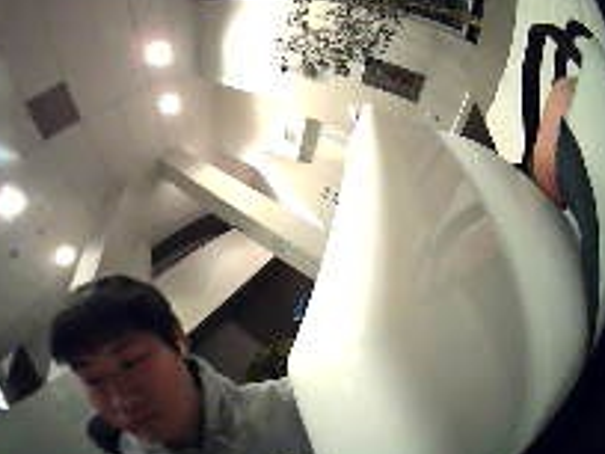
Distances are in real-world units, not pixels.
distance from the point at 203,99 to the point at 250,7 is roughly 188 centimetres
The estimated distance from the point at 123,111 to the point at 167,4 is 166 centimetres.
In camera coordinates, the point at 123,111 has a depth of 218 centimetres.
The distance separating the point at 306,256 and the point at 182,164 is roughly 237 centimetres.
